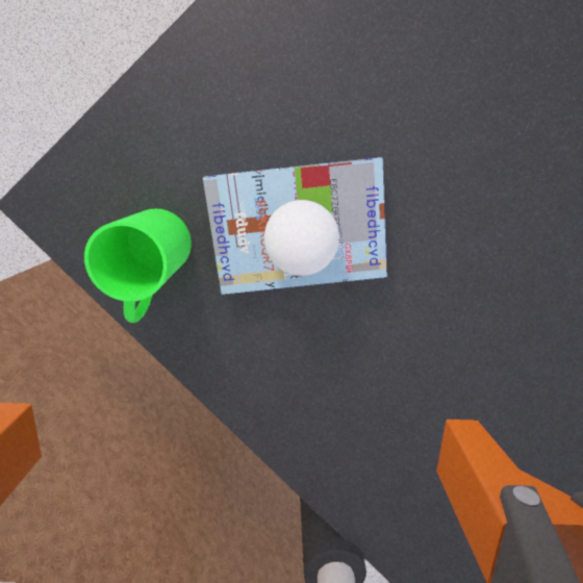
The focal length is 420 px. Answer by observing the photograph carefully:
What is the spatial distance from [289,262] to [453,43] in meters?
0.27

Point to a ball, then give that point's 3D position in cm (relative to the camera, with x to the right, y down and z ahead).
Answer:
(301, 237), at (0.9, -4.7, 36.2)

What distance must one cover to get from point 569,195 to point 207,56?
41.0 cm

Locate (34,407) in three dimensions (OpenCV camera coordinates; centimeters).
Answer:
(-40.6, 18.4, 65.7)

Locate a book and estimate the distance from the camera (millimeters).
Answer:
(269, 189), 418 millimeters

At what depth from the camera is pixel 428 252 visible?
18.59 inches

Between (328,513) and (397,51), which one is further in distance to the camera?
(328,513)

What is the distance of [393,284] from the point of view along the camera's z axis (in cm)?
48.3

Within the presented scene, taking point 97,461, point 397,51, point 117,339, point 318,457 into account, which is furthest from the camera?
point 117,339

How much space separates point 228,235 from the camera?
1.415 feet

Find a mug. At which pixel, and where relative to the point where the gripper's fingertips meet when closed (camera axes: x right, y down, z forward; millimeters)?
(136,257), offset (-159, -76, 355)

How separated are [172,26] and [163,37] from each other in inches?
0.52

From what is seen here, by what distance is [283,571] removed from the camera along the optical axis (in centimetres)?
89.2

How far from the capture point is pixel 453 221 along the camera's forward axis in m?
0.46

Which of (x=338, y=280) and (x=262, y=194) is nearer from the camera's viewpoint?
(x=262, y=194)

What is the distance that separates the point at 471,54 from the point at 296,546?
3.393ft

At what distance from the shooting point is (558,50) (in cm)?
41.3

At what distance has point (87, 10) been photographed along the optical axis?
1.04 m

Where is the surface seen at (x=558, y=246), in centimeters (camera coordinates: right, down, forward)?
(30.4, -5.2, 47.3)

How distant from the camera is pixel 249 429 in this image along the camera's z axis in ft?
1.76
